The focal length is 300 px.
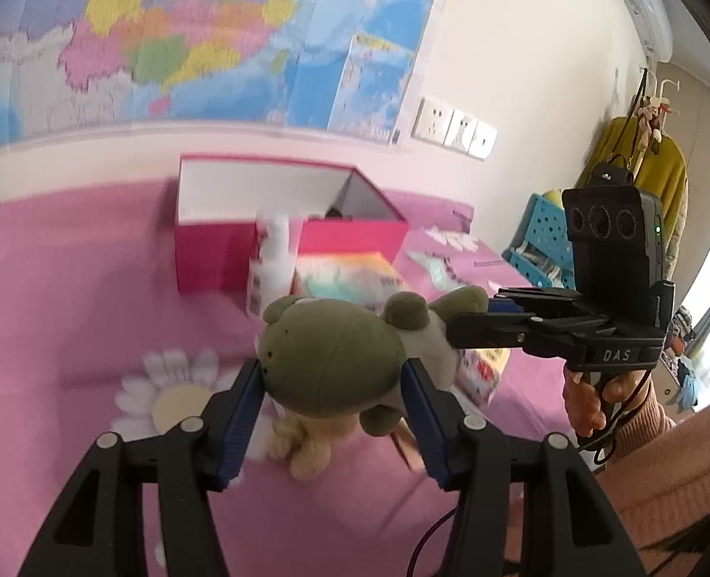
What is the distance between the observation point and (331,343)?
0.100m

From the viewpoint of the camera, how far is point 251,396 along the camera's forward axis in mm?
90

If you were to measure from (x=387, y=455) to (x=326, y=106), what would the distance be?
1.595 ft

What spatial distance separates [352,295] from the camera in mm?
294

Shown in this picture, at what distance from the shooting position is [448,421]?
76 millimetres

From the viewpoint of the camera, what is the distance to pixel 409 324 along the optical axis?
129 millimetres

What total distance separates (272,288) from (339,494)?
0.622 feet

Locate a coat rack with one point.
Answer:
(663, 98)

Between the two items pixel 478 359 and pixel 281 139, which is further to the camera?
pixel 281 139

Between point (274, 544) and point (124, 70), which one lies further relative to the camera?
point (124, 70)

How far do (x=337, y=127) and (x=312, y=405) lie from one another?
1.571 ft

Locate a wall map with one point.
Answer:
(207, 54)

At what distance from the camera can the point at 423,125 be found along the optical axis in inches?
20.62

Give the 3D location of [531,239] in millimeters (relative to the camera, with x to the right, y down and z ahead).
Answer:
(607, -165, 900)

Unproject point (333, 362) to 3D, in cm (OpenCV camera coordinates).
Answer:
(-0.7, 2.5, 9.9)

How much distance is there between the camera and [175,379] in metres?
0.216

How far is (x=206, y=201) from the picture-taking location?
39.8cm

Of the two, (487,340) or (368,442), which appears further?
(368,442)

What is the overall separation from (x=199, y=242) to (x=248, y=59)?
0.290 m
